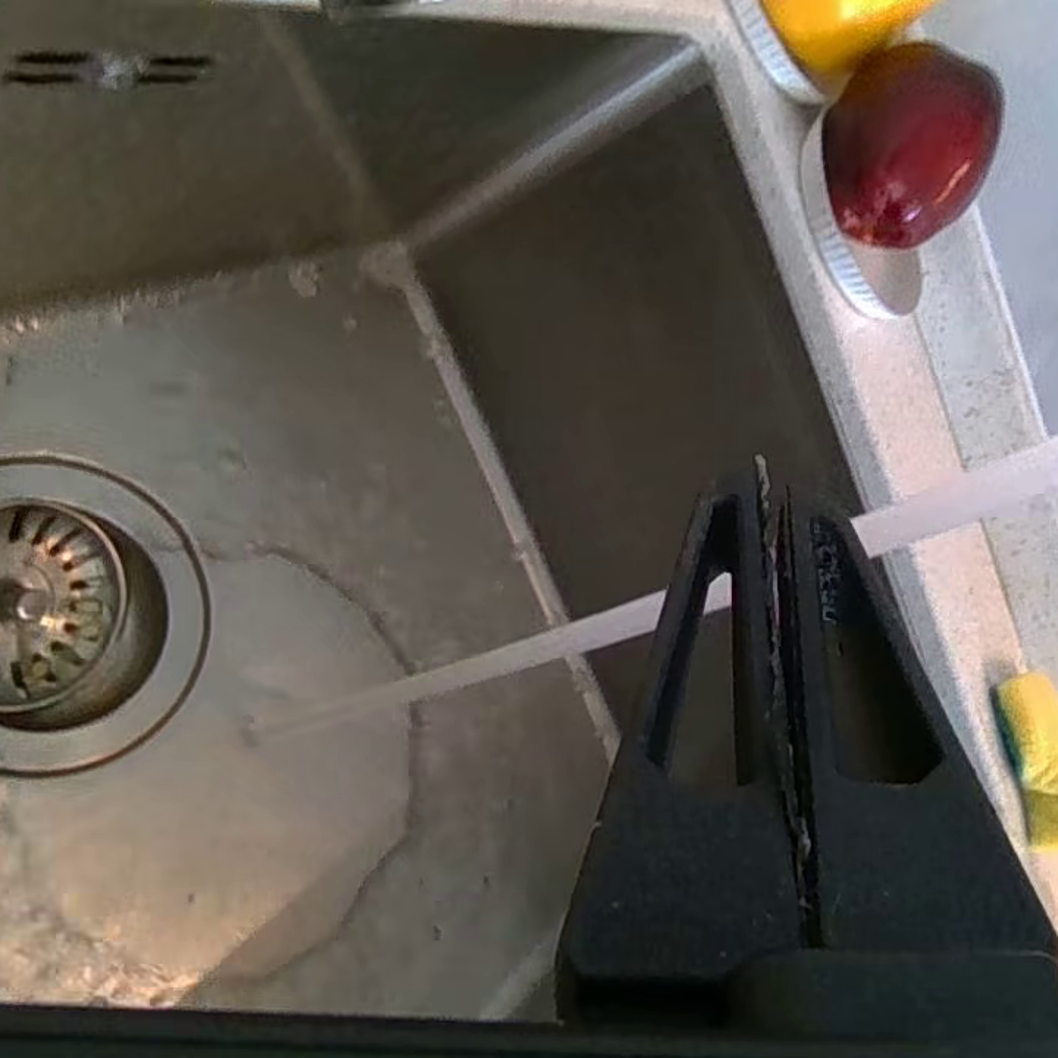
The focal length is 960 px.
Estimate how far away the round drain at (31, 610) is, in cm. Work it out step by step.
True size ~ 12.0 cm
Opposite edges: (31, 460), (31, 773)
Size in pixels = 773 - 460 = 313 px
Distance from the camera = focal length * true size / size in pixels = 960 * 12.0 / 313 = 36.8 cm
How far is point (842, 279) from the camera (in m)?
0.453
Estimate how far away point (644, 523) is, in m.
0.536
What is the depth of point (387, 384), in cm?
52.5
